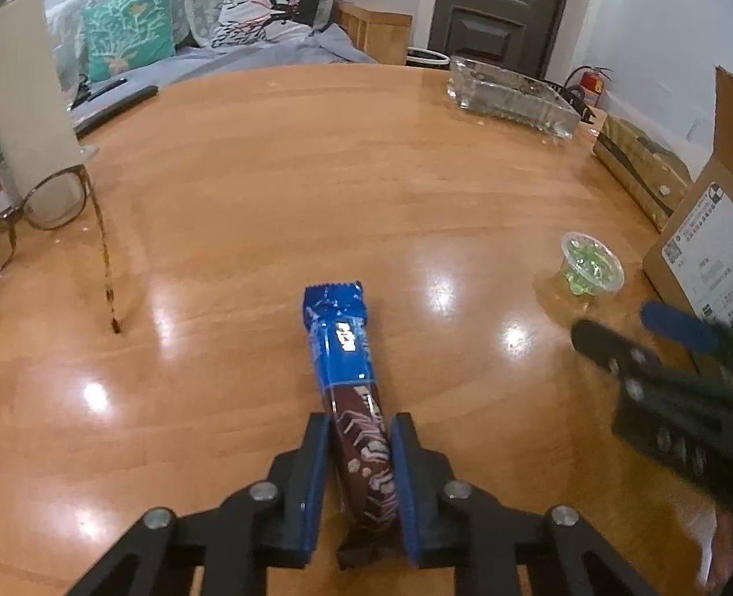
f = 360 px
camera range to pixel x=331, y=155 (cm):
25.4
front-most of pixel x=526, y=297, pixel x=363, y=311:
pixel x=363, y=311
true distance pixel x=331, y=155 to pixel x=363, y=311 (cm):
16.0
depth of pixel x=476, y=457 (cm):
12.3
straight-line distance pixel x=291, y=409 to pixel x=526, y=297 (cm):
13.4
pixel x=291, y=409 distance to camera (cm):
13.0
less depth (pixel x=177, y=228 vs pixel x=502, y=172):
pixel x=177, y=228
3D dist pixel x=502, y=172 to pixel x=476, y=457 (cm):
23.3
